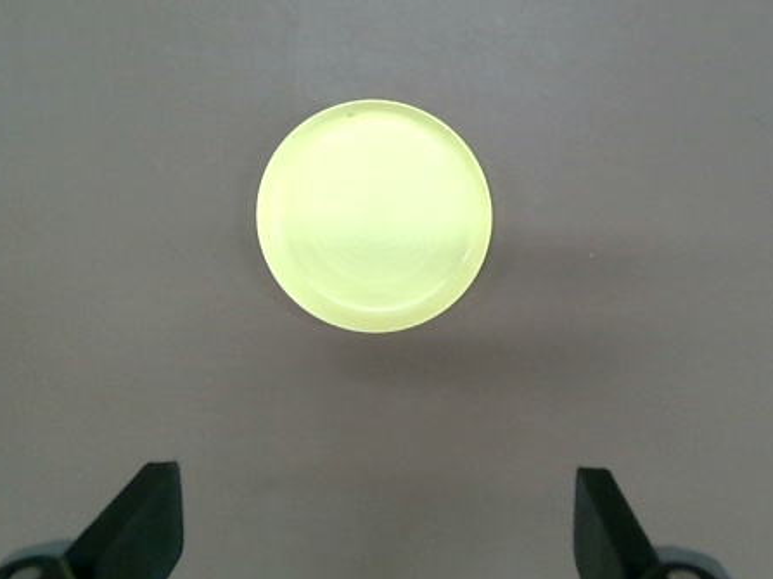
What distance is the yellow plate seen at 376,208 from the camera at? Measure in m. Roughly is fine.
Roughly 0.54 metres
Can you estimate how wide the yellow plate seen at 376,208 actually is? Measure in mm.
Roughly 185 millimetres
